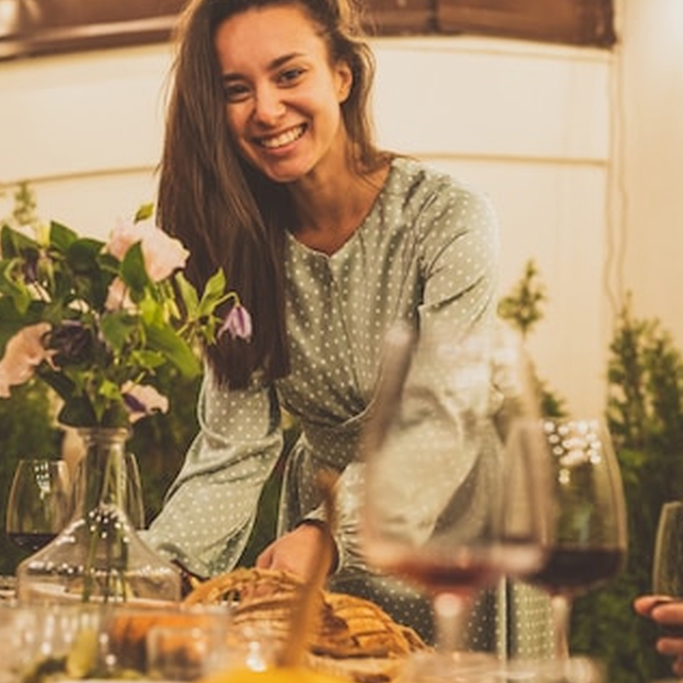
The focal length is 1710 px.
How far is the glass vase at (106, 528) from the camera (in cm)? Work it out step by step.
Endpoints: (99, 428), (99, 602)
Physical span: about 18.1 cm
Apparent span = 602 - 428 = 174 px
Depth = focal length * physical span / apparent span = 1710 * 18.1 / 174 = 177.9 cm
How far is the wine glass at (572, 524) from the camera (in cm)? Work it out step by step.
Endpoints: (581, 419), (565, 657)
Physical span: about 17.6 cm
Apparent span = sqrt((581 - 565)^2 + (657 - 419)^2) = 239 px
Depth = focal length * physical span / apparent span = 1710 * 17.6 / 239 = 125.9 cm
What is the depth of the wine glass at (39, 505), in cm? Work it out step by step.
Endpoints: (31, 459), (31, 553)
Physical span: about 12.7 cm
Apparent span = 553 - 459 = 94 px
Depth = focal length * physical span / apparent span = 1710 * 12.7 / 94 = 231.0 cm
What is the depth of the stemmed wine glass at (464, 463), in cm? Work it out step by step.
Endpoints: (495, 319), (493, 648)
Physical span: about 22.1 cm
Apparent span = sqrt((495 - 493)^2 + (648 - 319)^2) = 329 px
Depth = focal length * physical span / apparent span = 1710 * 22.1 / 329 = 114.9 cm
